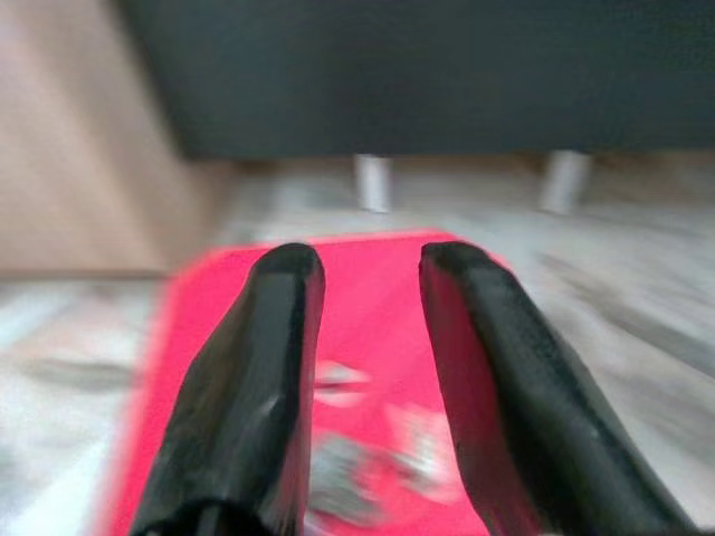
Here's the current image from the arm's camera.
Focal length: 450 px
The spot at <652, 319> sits 798 millimeters from the camera.
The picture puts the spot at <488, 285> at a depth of 71 millimeters.
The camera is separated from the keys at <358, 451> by 241 millimeters.
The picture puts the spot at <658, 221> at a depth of 938 millimeters.
